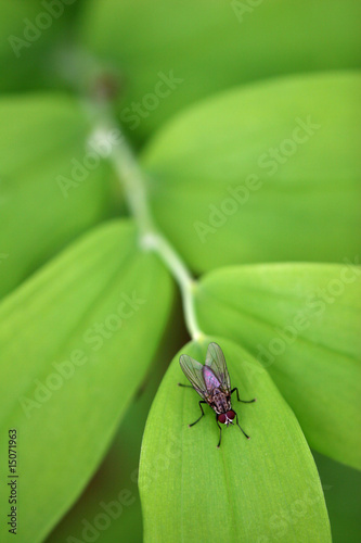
**Compute the depth of the fly in camera coordinates.**
about 2.7 in

**Compute the depth of the surface at (123, 2) in camera coordinates.**
about 3.5 in

**Compute the depth of the plant stem at (144, 214) in camera coordinates.**
about 3.3 in

**Compute the depth of the surface at (330, 451) in camera coordinates.**
about 2.8 in

**Compute the depth of the surface at (303, 395) in camera coordinates.**
about 2.8 in

**Compute the depth of the surface at (192, 136) in camera coordinates.**
about 3.3 in

**Now find how far the fly at (213, 386) is from the plant stem at (144, 214).**
about 0.9 in

**What's the 3D distance the surface at (192, 136) to the surface at (123, 2)?**
about 0.8 in

